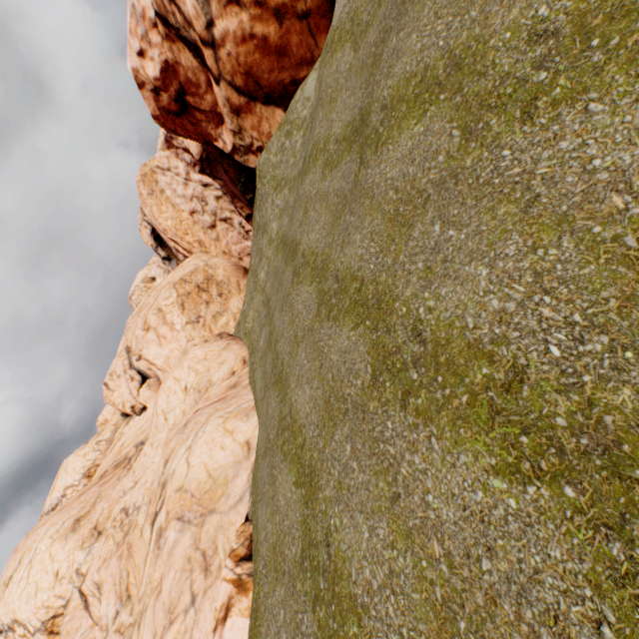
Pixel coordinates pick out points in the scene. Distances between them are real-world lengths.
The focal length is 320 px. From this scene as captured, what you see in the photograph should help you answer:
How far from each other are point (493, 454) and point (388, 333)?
1.96 m

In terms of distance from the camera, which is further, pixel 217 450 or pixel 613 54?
pixel 217 450

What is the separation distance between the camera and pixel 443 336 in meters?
3.29

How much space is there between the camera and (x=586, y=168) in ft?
8.00

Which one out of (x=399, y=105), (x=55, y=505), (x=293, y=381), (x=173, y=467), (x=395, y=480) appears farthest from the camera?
(x=55, y=505)

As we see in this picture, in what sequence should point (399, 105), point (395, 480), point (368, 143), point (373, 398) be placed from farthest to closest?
point (368, 143)
point (399, 105)
point (373, 398)
point (395, 480)

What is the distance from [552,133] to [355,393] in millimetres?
3579

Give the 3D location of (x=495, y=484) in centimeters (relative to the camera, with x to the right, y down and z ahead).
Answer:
(138, 130, 251)

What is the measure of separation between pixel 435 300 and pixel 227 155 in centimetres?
3236

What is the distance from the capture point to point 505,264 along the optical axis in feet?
9.15

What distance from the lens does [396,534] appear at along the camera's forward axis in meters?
3.22

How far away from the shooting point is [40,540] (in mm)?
22172

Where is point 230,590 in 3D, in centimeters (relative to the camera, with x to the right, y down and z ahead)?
(-194, 587, 692)

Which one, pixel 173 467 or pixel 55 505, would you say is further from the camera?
pixel 55 505

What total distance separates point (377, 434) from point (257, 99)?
72.0 feet

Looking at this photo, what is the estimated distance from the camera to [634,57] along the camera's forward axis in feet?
7.63

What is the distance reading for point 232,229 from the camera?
58.5 meters

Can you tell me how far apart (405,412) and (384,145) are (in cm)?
437

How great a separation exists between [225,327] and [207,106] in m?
16.8

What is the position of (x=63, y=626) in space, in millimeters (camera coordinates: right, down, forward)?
(-14654, 17567, 18281)

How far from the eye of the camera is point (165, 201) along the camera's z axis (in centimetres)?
6109

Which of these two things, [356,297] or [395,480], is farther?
[356,297]

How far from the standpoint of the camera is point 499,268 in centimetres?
284
